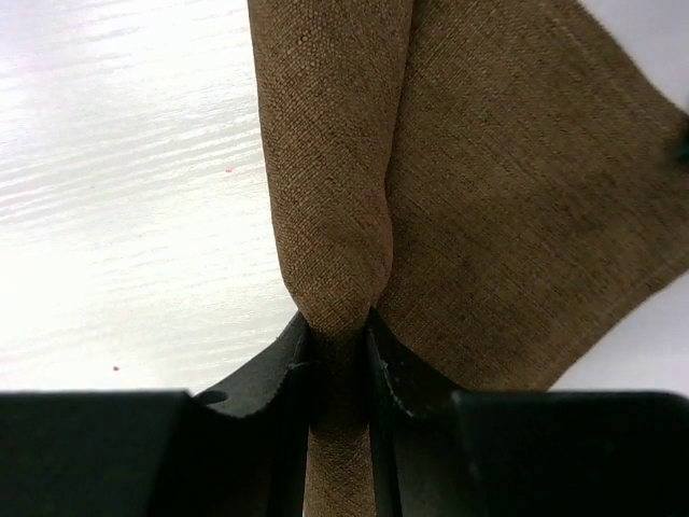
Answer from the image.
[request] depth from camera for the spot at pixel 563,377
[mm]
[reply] 171
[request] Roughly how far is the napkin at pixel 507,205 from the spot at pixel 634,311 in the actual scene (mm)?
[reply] 66
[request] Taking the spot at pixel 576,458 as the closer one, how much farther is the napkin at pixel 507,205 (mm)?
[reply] 119
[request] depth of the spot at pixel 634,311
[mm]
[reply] 161
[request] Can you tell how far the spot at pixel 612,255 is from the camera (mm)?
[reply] 154
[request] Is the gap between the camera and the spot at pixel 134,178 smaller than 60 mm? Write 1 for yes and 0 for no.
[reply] 0
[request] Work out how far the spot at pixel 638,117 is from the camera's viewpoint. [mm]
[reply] 142
